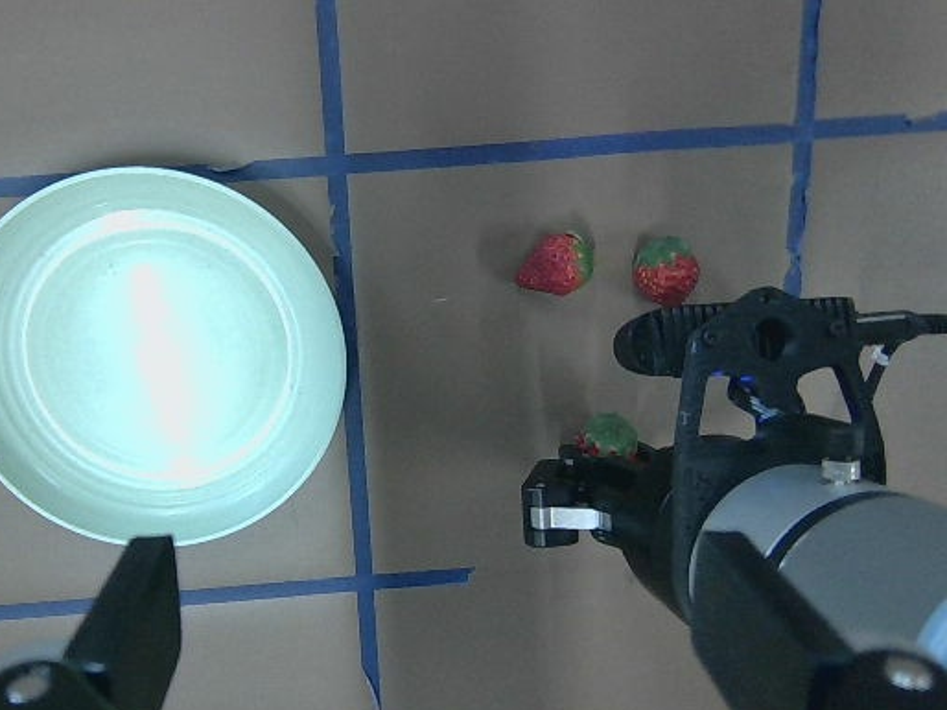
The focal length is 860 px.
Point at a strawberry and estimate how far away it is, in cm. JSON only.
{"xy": [666, 270], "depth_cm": 42.6}
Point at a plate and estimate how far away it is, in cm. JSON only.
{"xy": [146, 343], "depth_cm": 44.5}
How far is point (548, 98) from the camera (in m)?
0.43
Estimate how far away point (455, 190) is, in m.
0.44
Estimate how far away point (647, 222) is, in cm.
44.7
